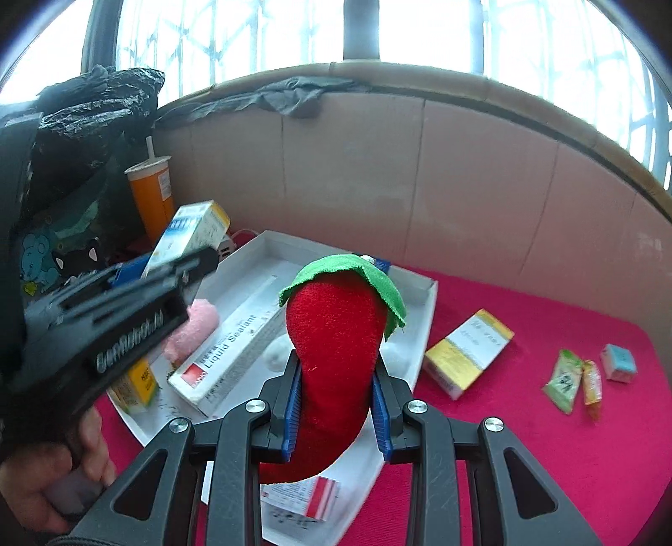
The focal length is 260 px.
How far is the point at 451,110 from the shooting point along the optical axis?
242mm

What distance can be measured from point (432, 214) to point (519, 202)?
0.134 meters

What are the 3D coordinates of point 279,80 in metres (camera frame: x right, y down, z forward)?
(-0.080, -0.315, 0.290)

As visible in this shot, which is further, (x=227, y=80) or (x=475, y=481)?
(x=227, y=80)

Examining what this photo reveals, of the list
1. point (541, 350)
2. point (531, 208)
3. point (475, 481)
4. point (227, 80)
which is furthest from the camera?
point (227, 80)

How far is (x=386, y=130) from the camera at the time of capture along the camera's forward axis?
0.940ft

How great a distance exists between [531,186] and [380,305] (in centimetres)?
32.7

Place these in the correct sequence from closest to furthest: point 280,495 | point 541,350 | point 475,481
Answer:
1. point 475,481
2. point 280,495
3. point 541,350

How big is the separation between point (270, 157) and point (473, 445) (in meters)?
0.414

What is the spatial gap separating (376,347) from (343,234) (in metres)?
0.318

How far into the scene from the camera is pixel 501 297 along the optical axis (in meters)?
0.338

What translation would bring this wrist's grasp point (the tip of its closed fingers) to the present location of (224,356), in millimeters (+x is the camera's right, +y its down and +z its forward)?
(-99, 24, 88)

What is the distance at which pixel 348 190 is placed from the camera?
356 millimetres

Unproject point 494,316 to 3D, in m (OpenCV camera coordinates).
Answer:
(0.223, 0.037, 0.305)

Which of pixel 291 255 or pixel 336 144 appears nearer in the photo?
pixel 336 144

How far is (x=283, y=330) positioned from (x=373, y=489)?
7.42 inches

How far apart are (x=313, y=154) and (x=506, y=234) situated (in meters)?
0.304

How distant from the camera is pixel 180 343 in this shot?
7.86 inches

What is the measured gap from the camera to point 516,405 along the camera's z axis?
7.90 inches

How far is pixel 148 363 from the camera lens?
0.204 m

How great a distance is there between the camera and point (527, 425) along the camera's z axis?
18.1cm

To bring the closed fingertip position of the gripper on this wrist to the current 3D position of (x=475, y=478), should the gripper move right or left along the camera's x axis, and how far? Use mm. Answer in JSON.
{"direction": "right", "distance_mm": 44}

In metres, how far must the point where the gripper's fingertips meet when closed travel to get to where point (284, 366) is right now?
0.083

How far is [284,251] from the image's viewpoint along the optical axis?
0.375 metres

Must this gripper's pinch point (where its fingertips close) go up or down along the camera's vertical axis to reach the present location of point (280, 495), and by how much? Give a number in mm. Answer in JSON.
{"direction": "down", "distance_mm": 99}

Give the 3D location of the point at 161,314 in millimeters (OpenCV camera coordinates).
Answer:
(-64, 9, 81)

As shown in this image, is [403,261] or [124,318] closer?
[124,318]
